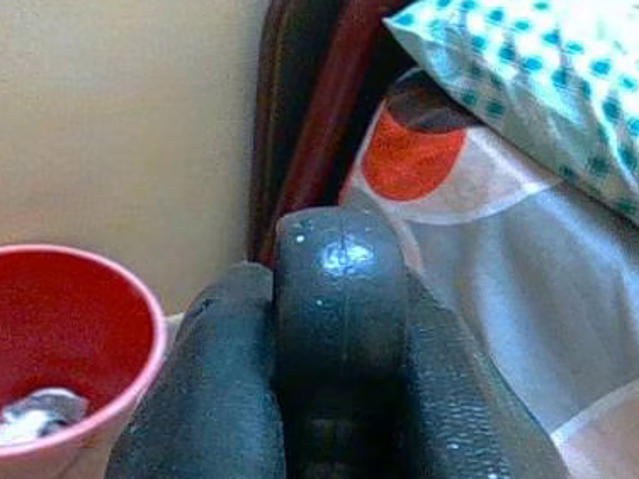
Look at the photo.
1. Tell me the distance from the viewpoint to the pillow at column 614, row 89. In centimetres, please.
Approximately 55.9 cm.
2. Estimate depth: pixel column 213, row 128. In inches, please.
Approximately 32.1 in.
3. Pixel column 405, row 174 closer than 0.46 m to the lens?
No.
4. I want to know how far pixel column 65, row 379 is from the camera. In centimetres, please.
Approximately 85.0 cm.
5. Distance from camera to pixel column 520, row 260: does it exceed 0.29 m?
Yes.
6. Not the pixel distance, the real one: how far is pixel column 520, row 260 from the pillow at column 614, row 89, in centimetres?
Approximately 15.6 cm.
